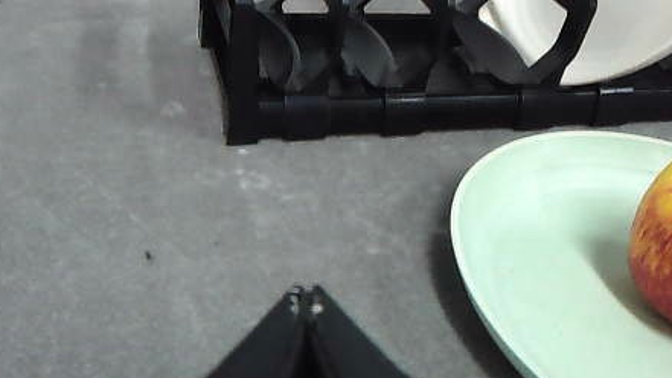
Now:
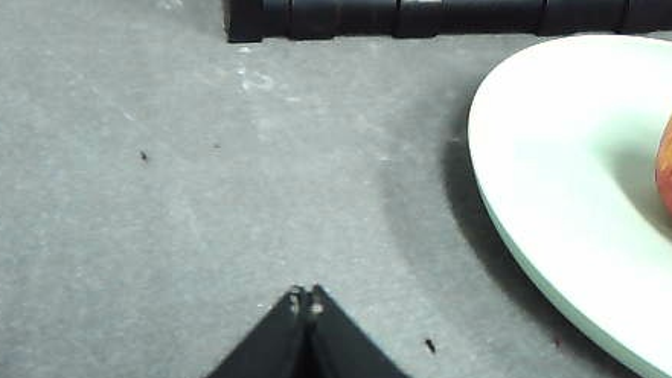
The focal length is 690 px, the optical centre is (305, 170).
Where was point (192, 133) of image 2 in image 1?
[193, 232]
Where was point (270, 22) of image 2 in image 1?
[265, 125]
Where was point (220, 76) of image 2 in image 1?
[219, 178]
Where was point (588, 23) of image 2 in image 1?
[563, 118]
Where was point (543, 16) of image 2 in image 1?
[519, 113]
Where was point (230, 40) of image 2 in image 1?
[229, 143]
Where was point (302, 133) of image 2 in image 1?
[296, 229]
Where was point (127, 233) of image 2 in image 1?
[132, 331]
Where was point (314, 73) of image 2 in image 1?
[307, 172]
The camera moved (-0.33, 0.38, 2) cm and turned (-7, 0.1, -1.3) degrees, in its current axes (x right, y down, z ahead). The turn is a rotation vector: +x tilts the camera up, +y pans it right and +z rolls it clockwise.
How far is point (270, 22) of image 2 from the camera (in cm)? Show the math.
Match in image 1: (265, 125)
Lens distortion: small
With the camera's turn undone = (265, 125) rotated by (7, -0.1, 1.3) degrees = (265, 38)
Disparity in y = 38 - 22 = 16 px
Pixels from centre = 38 - 170 = -132 px
Depth = (focal length * move down - pixels from centre * move ahead) / disparity = (690 * 0.38 - (-132) * 2) / 16 = (262.2 - (-264)) / 16 = 526.2 / 16 = 32.9 cm
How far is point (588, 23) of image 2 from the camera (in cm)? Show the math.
Match in image 1: (563, 118)
Lens distortion: small
With the camera's turn undone = (563, 118) rotated by (7, -0.1, 1.3) degrees = (568, 38)
Disparity in x = 568 - 588 = -20 px
Pixels from centre = 568 - 305 = 263 px
Depth = (focal length * move right - pixels from centre * move ahead) / disparity = (690 * (-0.33) - 263 * 2) / (-20) = (-227.7 - 526) / (-20) = -753.7 / (-20) = 37.7 cm
